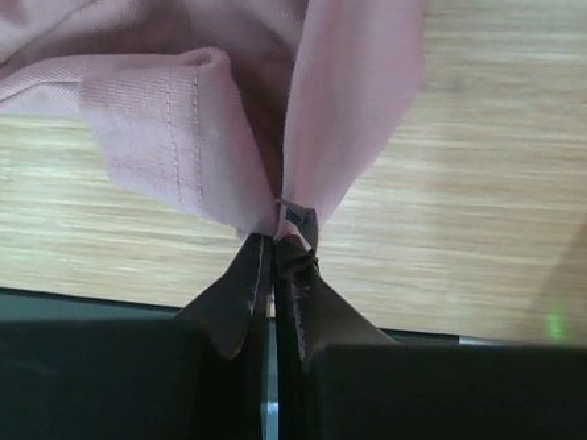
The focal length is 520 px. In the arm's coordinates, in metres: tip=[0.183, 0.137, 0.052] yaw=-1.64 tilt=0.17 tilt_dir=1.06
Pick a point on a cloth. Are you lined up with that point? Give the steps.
Cloth: pixel (190, 11)
Going straight down, the gripper lands at: (296, 144)
Error right in the image ~ -0.030 m
Error up in the image ~ 0.051 m
Image right, in the arm's axes = (cos(yaw), sin(yaw)) = (cos(-1.64), sin(-1.64)) = (-0.069, -0.998)
Image up, in the arm's axes = (-sin(yaw), cos(yaw)) = (0.998, -0.069)
Move = error right * image right + error up * image up = -0.030 * (-0.069, -0.998) + 0.051 * (0.998, -0.069) = (0.053, 0.026) m
Target = tip + move = (0.183, 0.137) + (0.053, 0.026) = (0.236, 0.163) m
Length of the move = sqrt(0.053**2 + 0.026**2) = 0.059 m
Lined up (within 0.02 m)? 0.059 >= 0.02, so no
